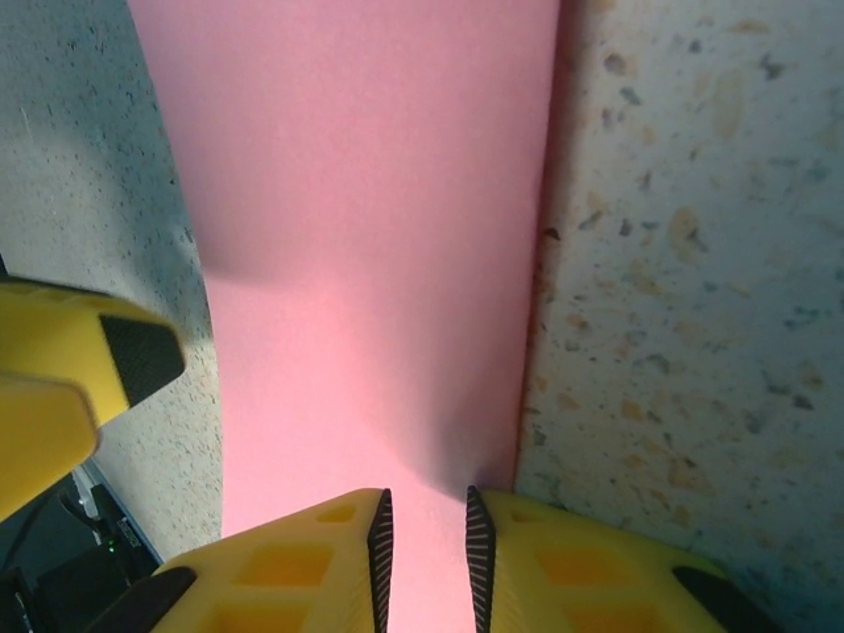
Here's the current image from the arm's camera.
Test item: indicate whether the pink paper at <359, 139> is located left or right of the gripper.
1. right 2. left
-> 2
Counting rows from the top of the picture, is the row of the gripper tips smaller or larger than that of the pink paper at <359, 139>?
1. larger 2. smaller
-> 1
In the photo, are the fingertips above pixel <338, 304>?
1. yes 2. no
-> 2
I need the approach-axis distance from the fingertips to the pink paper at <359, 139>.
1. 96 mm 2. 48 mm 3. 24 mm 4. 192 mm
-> 3
